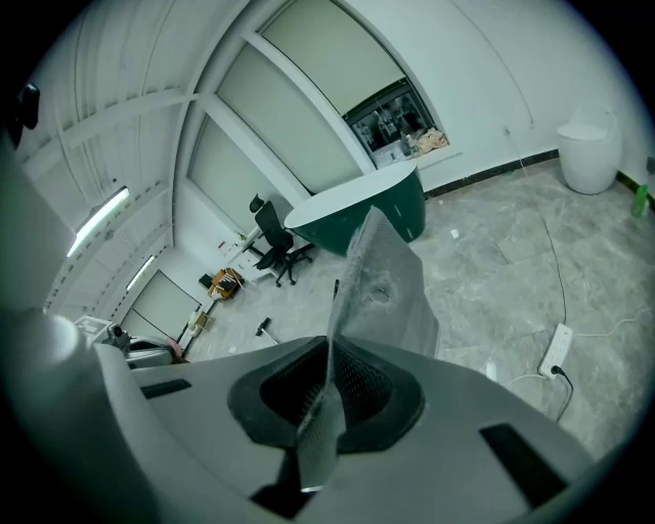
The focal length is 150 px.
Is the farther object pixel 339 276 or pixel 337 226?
pixel 339 276

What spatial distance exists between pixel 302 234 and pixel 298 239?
1063mm

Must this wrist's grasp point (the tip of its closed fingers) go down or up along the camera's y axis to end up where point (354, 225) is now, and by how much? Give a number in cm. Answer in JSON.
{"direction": "up", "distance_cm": 32.3}

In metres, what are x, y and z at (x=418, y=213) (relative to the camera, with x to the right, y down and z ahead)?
(0.661, -0.354, 1.012)

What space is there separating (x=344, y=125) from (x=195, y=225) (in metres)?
3.77

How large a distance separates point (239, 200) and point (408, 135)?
8.470 ft

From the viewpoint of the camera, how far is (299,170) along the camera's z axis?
1.77m

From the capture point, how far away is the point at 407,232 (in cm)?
110.4

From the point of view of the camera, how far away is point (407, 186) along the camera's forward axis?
2.854ft

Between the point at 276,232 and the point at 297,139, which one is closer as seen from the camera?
the point at 297,139

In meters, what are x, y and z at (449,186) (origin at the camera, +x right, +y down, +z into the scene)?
(1.186, -0.729, 1.189)

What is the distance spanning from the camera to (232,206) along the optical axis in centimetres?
251.4

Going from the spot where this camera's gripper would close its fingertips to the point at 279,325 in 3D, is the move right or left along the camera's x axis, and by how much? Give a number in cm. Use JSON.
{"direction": "left", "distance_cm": 50.0}

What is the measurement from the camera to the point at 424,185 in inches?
51.02

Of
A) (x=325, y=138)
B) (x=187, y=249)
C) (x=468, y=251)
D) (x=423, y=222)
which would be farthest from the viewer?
(x=187, y=249)

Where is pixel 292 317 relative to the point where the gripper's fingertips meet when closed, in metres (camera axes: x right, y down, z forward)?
(-0.353, 0.519, 1.407)

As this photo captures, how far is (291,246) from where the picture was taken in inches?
84.55

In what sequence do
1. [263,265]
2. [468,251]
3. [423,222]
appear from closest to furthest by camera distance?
[468,251] < [423,222] < [263,265]

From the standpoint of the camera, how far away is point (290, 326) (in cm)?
142.9

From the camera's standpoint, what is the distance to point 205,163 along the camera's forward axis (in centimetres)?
192.8

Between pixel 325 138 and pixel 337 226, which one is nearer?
pixel 337 226

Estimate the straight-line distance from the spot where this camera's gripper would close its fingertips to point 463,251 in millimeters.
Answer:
1124

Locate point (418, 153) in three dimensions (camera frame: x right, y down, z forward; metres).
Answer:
(0.834, -1.004, 1.137)

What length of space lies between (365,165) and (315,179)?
68.0cm

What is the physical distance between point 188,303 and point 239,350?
15.543 ft

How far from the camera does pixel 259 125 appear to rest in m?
1.41

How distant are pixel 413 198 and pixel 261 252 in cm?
221.4
